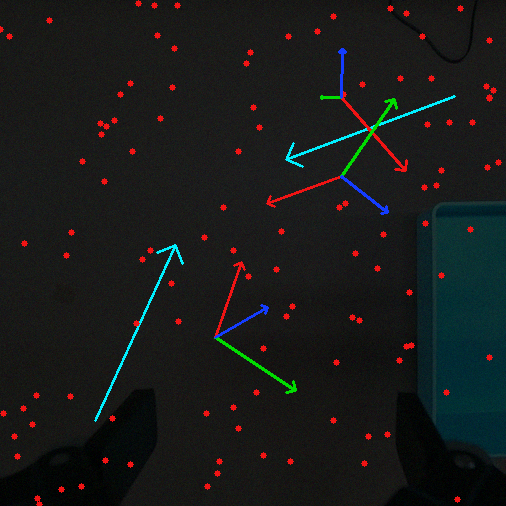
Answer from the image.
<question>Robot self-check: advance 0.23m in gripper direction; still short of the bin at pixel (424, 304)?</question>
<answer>Yes.</answer>
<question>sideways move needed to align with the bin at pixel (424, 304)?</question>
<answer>Right 0.171m.</answer>
